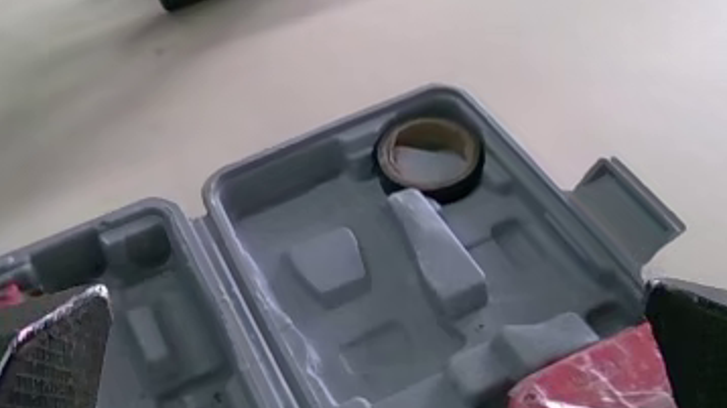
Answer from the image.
<question>How wide does the hand have to open to take the tape roll?</question>
<answer>The width of the tape roll is 4.3cm.</answer>
<question>I want the one farther from the camera, the tool case or the tape roll.</question>
<answer>Checking the tool case against the tape roll, the farther from the camera turns out to be the tape roll.</answer>
